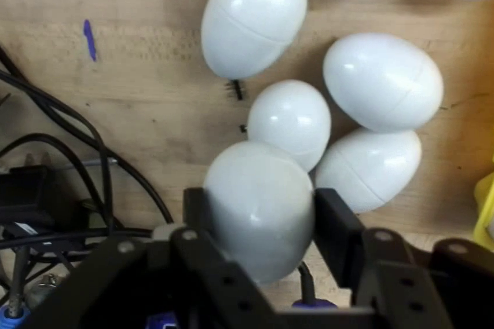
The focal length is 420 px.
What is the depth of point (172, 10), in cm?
23.1
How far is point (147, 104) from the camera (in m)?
0.266
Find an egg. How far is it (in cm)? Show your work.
Location: (258, 2)
Edges: (202, 21), (303, 21)
Size in pixels = 303 - 202 = 101 px
True size ≈ 4.6 cm
Depth = focal length × true size / size in pixels = 420 × 4.6 / 101 = 19.1 cm
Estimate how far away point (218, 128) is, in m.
0.271
